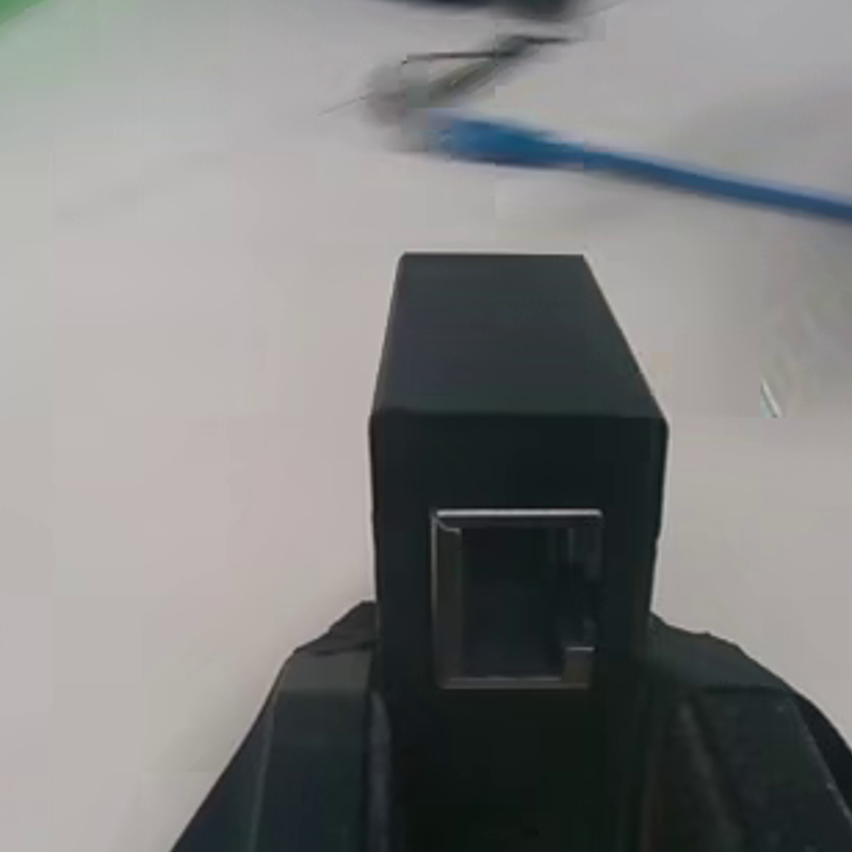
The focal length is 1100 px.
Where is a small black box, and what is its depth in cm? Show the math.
Location: (513, 424)
Endpoints: (380, 640), (643, 640)
Apparent size = 643 - 380 = 263 px
Physical size ≈ 1.9 cm
Distance = focal length · physical size / apparent size = 1100 · 1.9 / 263 = 7.9 cm
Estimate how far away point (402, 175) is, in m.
0.281
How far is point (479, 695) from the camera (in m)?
0.081
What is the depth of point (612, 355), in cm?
8.3
